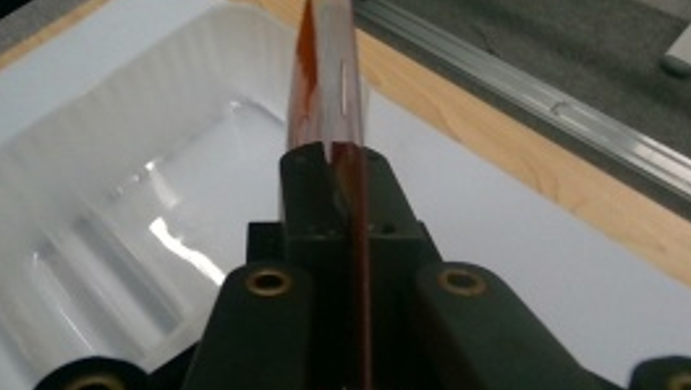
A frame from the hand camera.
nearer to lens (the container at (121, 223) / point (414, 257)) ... point (414, 257)
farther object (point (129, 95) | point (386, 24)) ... point (386, 24)
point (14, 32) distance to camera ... 53.1 inches
